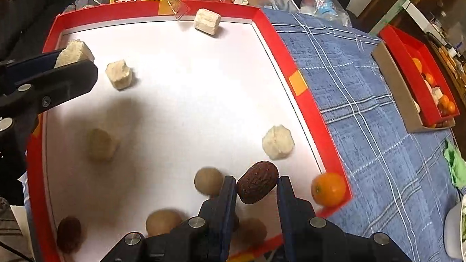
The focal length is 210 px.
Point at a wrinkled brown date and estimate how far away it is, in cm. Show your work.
Pixel: (257, 186)
Edges: (240, 199), (274, 165)
Size in the image = √((274 − 240)² + (199 − 165)²) = 48 px
Actual size ≈ 2.8 cm
Distance = focal length × actual size / size in the image = 210 × 2.8 / 48 = 12.2 cm
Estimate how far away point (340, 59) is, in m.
0.323
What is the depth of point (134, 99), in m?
0.161
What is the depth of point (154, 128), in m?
0.160
